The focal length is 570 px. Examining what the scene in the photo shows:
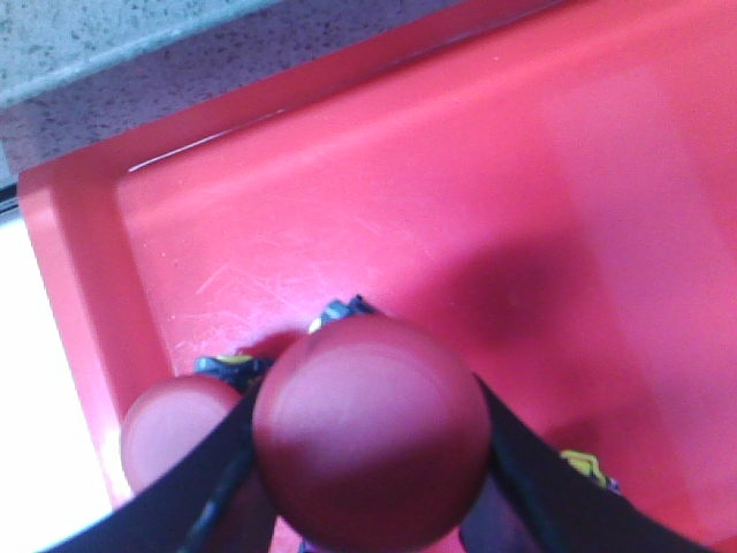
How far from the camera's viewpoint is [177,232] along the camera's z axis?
23.9 centimetres

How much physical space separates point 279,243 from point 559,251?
113 millimetres

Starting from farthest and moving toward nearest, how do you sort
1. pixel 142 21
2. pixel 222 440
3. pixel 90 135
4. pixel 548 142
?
pixel 548 142
pixel 90 135
pixel 142 21
pixel 222 440

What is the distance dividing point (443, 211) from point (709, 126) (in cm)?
10.9

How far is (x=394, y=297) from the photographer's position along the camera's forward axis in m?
0.230

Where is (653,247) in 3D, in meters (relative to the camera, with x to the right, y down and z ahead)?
(0.113, -0.006, 0.223)

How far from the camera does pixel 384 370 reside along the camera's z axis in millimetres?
84

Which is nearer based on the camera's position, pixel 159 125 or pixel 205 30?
pixel 205 30

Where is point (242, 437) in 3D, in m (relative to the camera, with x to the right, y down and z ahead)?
(-0.019, 0.027, 0.088)

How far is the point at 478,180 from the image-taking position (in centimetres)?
23.1

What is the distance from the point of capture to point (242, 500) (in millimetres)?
78

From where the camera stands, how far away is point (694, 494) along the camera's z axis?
0.700ft

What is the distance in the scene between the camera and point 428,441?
0.082 metres

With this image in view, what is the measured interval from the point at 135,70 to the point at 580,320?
0.178 meters

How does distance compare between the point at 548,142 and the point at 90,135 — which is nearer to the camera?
the point at 90,135

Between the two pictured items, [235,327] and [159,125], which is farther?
[235,327]

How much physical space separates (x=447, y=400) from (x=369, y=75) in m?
0.180

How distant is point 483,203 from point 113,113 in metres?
0.138

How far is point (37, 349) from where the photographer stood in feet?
0.790

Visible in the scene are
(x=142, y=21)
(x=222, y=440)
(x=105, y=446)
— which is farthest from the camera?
(x=105, y=446)

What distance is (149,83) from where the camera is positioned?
165mm

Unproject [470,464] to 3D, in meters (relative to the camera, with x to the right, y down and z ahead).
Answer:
(0.015, 0.029, 0.082)

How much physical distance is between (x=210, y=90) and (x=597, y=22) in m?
0.160
